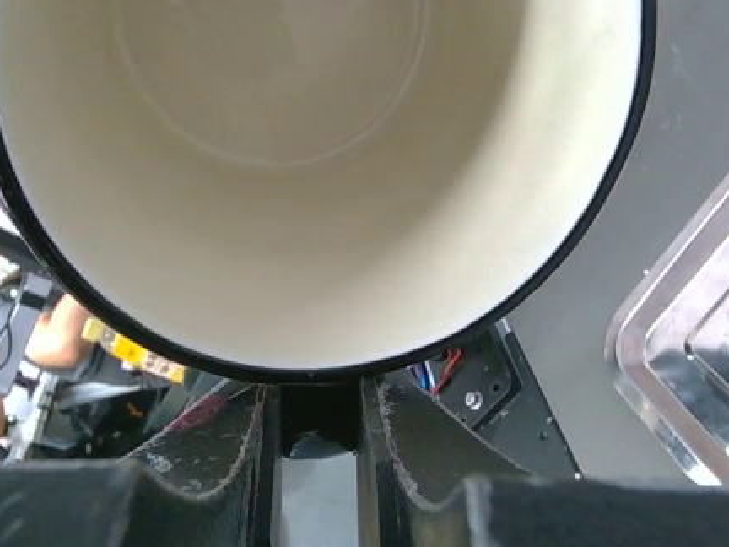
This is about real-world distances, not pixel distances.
Any idea how far the spot at (208, 308) is from the spot at (272, 31)? -> approx. 0.072 metres
Along the viewing direction, how far away is the spot at (208, 308)? -> approx. 0.108 metres
Can you tell how far the spot at (272, 31) is from the camera? -> approx. 0.146 metres
What's the z-distance of the spot at (345, 421) from the camera? -> approx. 0.123 metres
depth check: the spot at (653, 456) vs the spot at (390, 184), which is farther -> the spot at (653, 456)
Give me the depth of the spot at (193, 449). -> approx. 0.079 metres
Range to the spot at (105, 85)? -> approx. 0.114 metres
dist the spot at (653, 456) to the spot at (345, 421)? -> approx. 0.308 metres
